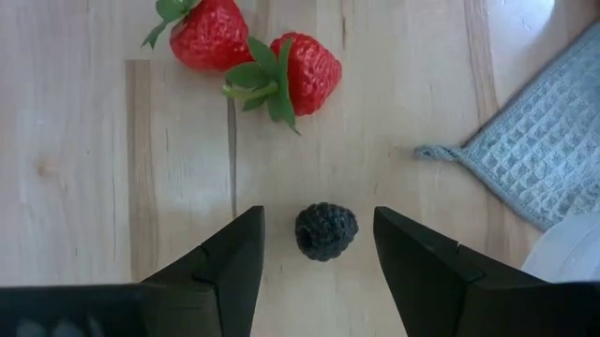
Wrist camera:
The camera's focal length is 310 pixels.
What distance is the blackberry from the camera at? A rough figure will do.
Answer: Roughly 12 cm.
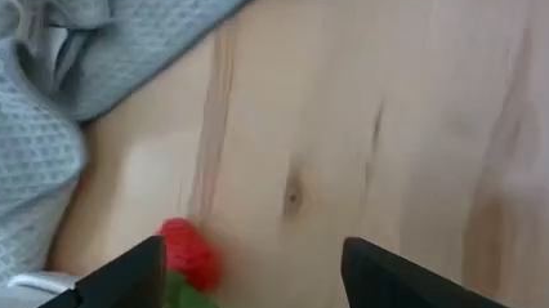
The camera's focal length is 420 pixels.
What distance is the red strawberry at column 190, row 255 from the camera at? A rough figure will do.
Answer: Roughly 18 cm.
